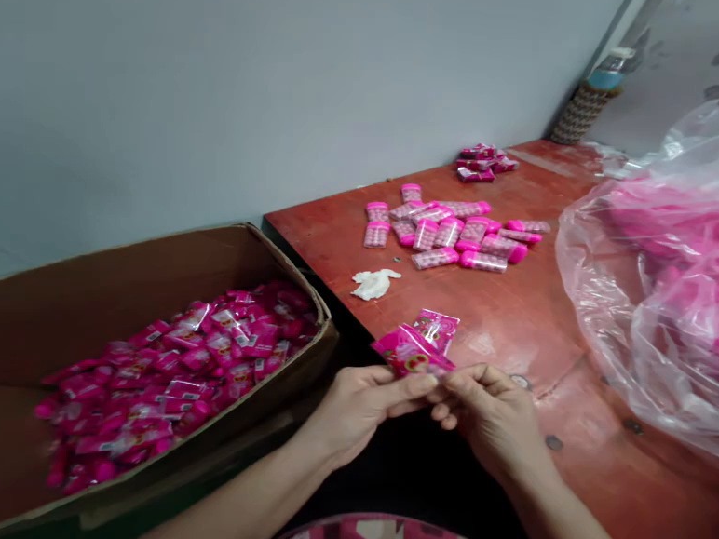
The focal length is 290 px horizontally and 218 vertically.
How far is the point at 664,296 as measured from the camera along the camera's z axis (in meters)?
0.326

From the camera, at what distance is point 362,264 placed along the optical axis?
455 millimetres

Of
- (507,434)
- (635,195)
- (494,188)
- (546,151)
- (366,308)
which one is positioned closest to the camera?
(507,434)

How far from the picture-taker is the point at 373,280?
0.419 m

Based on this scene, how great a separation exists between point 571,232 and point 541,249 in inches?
2.63

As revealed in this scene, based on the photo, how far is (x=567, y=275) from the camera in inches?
15.24

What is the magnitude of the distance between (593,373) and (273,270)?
2.023 feet

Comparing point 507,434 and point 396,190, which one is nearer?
point 507,434

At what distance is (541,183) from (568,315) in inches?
17.10

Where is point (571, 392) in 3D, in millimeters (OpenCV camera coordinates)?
(238, 185, 290)

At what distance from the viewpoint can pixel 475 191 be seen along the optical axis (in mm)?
595

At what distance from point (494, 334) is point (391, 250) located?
0.758 ft

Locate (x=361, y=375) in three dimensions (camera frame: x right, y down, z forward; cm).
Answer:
(0.3, 12.2, 25.0)

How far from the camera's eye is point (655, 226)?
415 millimetres

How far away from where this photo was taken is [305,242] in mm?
503

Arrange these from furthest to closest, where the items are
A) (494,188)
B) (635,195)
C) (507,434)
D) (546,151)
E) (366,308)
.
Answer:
(546,151), (494,188), (635,195), (366,308), (507,434)

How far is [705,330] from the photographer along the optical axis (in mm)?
268

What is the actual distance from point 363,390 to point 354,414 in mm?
22

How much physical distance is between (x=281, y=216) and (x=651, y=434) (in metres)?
0.646

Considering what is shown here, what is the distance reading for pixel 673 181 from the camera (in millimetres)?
430

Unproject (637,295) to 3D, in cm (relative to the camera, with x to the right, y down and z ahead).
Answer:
(39.7, 4.9, 36.1)

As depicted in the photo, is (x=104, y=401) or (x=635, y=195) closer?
(x=635, y=195)

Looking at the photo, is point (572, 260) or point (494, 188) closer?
point (572, 260)
